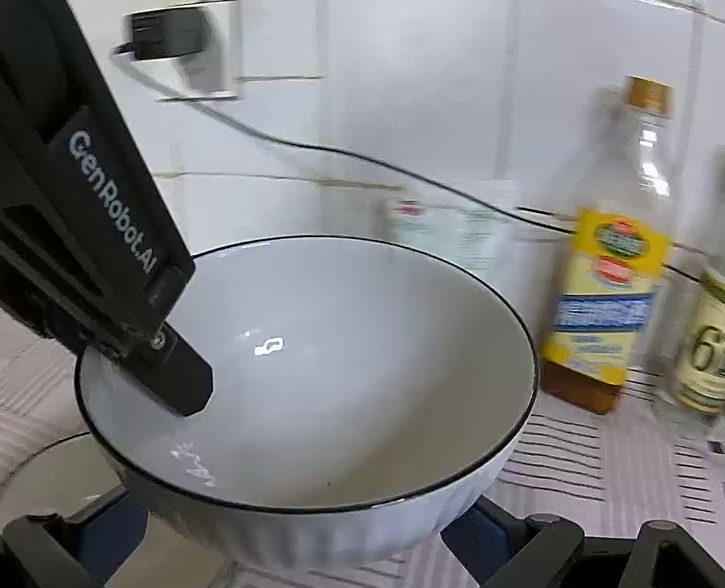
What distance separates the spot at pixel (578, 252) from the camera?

15.0 inches, roughly.

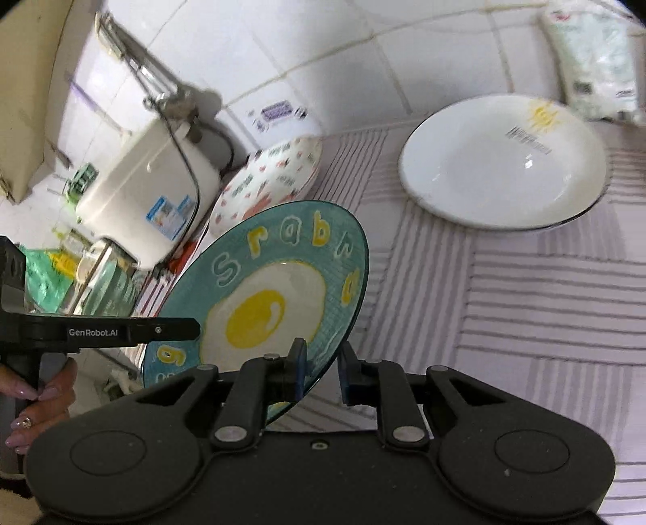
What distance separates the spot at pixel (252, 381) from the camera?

3.2 inches, roughly.

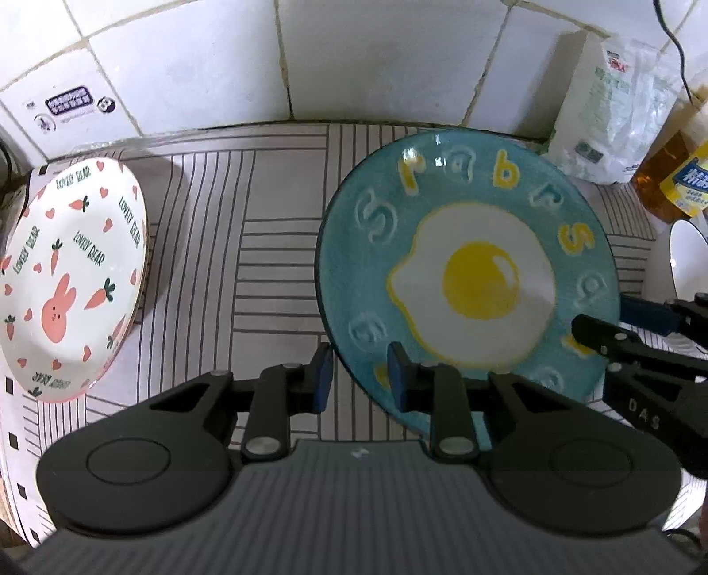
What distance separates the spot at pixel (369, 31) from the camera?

7.0 inches, roughly.

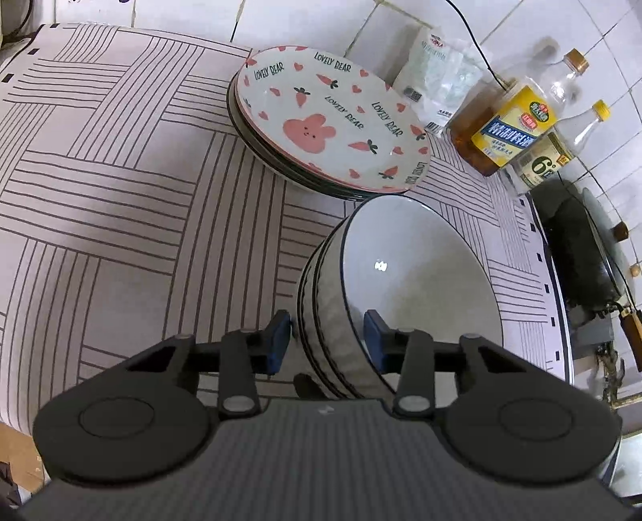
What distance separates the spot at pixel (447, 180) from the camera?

14.2 inches, roughly.

